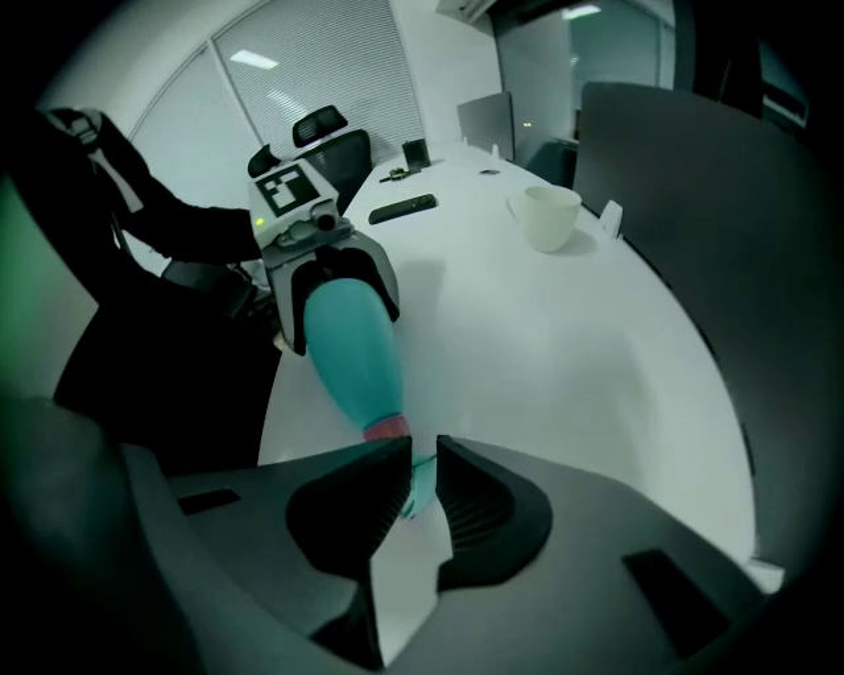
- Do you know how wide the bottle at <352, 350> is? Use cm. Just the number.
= 7.6
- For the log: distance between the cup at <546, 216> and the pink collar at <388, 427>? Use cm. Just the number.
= 30.5
